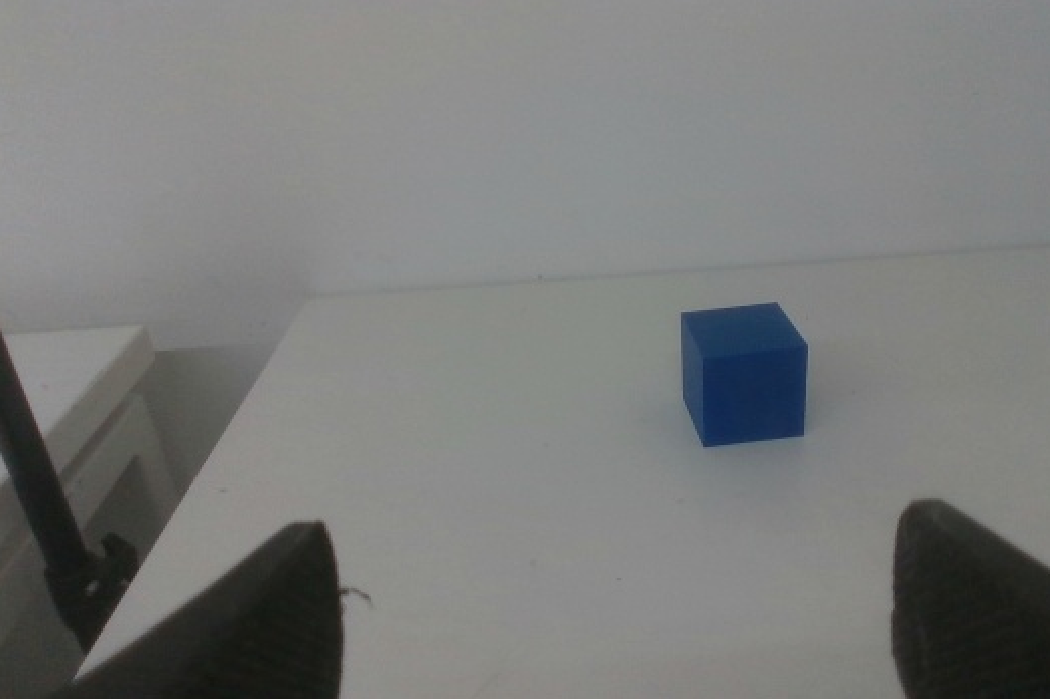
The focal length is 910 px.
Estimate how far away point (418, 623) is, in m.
0.356
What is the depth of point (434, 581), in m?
0.377
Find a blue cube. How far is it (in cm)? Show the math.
Pixel: (744, 375)
Opposite edges: (738, 306), (753, 442)
Size in pixels = sqrt((753 - 738)**2 + (442 - 306)**2) = 137 px
Actual size ~ 6.8 cm
Distance from the camera = focal length * actual size / size in pixels = 910 * 6.8 / 137 = 45.2 cm
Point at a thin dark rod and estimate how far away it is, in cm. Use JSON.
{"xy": [9, 446], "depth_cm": 43.8}
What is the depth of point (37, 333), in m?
0.641
